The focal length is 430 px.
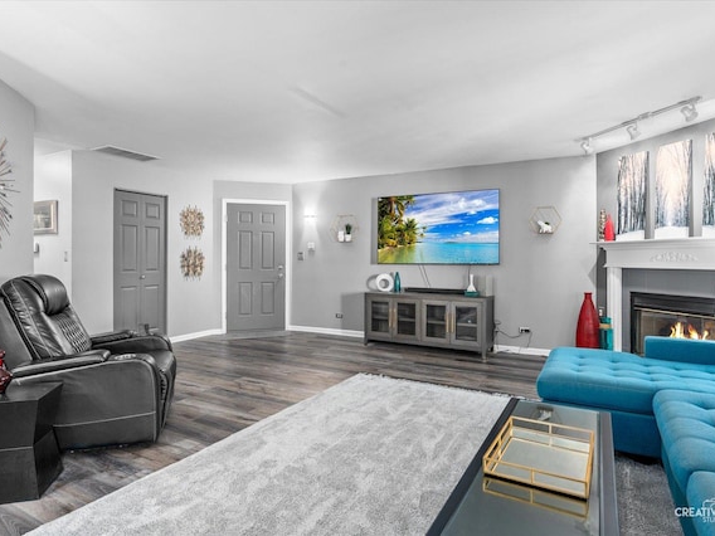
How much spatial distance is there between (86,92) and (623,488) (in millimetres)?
4247

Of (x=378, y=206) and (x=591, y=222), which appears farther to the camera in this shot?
(x=378, y=206)

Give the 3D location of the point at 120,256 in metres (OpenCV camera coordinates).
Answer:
(-2.96, -0.15, 5.42)

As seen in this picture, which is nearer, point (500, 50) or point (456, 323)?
point (500, 50)

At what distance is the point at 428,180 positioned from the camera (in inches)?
226

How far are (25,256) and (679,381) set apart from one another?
177 inches

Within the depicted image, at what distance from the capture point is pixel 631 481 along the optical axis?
2.14 meters

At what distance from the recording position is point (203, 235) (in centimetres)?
637

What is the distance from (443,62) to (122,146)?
3.73 metres

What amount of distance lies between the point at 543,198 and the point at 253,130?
3365 millimetres

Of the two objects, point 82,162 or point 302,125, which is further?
point 82,162

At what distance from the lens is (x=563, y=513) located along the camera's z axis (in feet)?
4.18

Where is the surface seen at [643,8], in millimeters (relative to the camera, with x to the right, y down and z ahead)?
(1397, -1268, 2055)

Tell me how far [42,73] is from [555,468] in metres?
3.73

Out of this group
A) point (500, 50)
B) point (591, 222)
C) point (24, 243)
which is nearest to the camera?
point (500, 50)

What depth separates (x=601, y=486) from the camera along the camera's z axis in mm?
1389

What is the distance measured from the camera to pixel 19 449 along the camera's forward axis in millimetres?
2100

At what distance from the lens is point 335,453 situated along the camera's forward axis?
2.45 m

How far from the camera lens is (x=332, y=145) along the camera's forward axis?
15.0ft

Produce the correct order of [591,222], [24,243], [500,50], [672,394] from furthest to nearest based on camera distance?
[591,222], [24,243], [500,50], [672,394]

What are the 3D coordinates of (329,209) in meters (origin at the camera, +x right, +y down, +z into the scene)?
(-0.43, -0.89, 6.55)

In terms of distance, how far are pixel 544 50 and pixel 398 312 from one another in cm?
364

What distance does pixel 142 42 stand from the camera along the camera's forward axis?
2.46 metres
